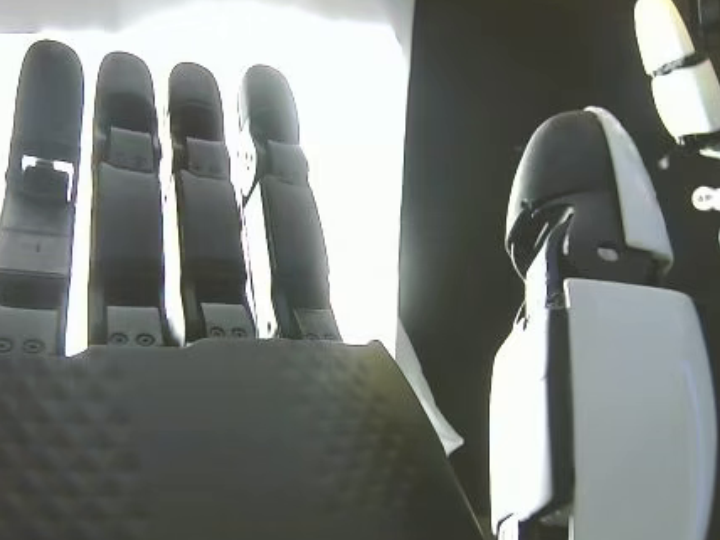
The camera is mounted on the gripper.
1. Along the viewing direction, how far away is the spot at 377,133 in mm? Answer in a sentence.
Along the camera's viewing axis, the spot at 377,133 is 599mm out.
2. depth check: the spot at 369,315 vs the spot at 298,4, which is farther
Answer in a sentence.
Of the spot at 369,315 and the spot at 298,4, the one sitting further away is the spot at 369,315.
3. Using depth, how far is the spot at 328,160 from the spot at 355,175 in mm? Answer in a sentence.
Measured in 3D, the distance from the spot at 328,160 to the spot at 355,175 is 41mm.
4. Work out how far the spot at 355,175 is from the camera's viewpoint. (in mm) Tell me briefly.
The depth of the spot at 355,175 is 590mm.
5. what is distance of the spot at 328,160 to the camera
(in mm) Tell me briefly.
From the lens, the spot at 328,160 is about 562mm away.
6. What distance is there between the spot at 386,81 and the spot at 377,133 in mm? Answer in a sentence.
The distance separating the spot at 386,81 and the spot at 377,133 is roughly 57mm.
